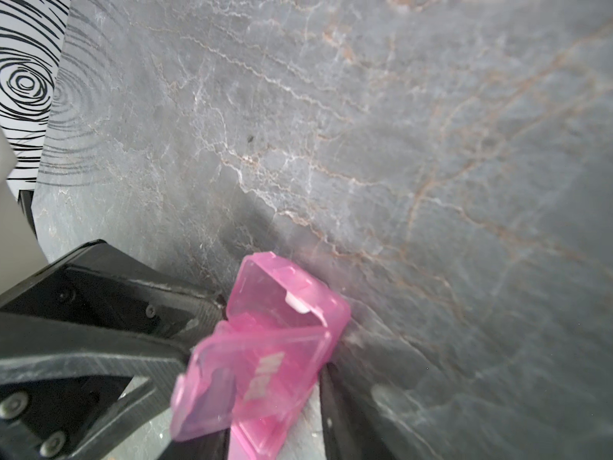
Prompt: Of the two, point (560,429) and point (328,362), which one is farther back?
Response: Point (328,362).

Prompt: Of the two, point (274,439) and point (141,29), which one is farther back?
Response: Point (141,29).

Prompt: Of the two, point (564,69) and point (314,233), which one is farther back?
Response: Point (314,233).

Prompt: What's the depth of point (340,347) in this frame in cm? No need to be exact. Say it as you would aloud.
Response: Ten centimetres.

